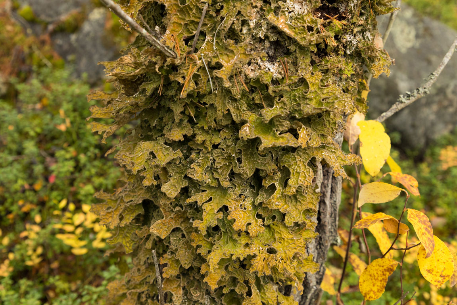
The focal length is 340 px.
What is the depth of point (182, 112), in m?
0.264
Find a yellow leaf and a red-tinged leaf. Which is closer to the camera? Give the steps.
Yellow leaf: at (373, 145), depth ≈ 29.4 cm
Red-tinged leaf: at (436, 263), depth ≈ 26.0 cm
Depths: 26.0 < 29.4
Answer: red-tinged leaf
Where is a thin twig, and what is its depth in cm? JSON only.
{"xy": [349, 237], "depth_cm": 34.8}
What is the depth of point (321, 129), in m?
0.252
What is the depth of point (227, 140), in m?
0.259
